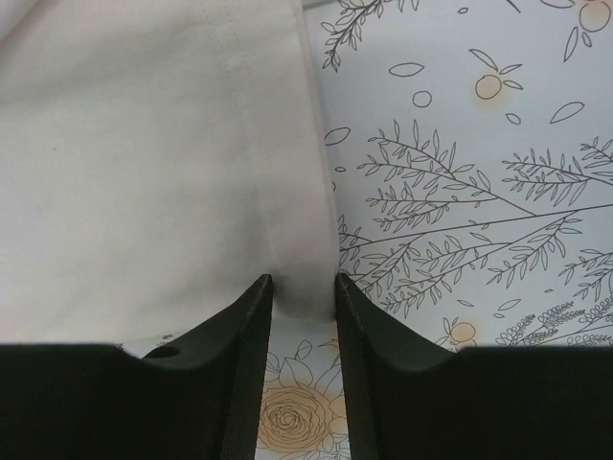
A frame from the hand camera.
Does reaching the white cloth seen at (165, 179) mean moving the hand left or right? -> left
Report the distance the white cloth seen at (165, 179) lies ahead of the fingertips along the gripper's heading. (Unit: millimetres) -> 24
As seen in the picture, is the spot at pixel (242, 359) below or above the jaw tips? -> below
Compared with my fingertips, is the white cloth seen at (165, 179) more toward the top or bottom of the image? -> top
